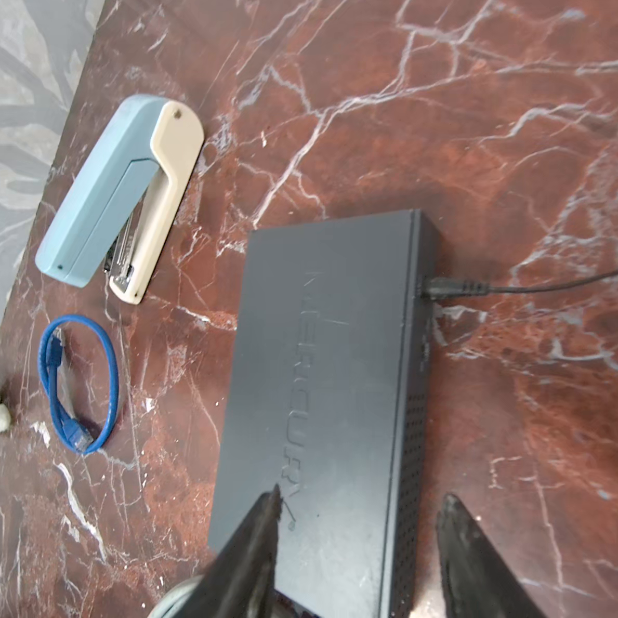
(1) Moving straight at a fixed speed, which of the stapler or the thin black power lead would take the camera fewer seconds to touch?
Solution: the thin black power lead
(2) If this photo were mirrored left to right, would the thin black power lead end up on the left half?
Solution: yes
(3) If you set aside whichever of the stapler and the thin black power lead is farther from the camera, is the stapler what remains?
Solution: no
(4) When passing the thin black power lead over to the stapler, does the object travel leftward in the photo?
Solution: yes
